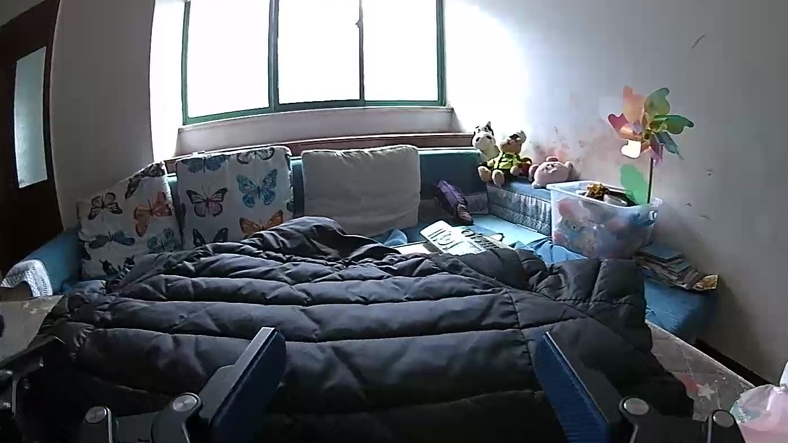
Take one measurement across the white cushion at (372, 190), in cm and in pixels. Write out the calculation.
Real span ≈ 75.5 cm
Opposite edges: (304, 194), (420, 188)
Span in pixels = sqrt((420 - 304)^2 + (194 - 188)^2) = 116 px
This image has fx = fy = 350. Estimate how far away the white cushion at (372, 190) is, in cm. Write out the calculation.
Depth = focal length * real span / span in pixels = 350 * 75.5 / 116 = 227.8 cm
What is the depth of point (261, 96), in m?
2.936
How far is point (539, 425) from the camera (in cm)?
13.4
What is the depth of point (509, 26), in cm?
214.7
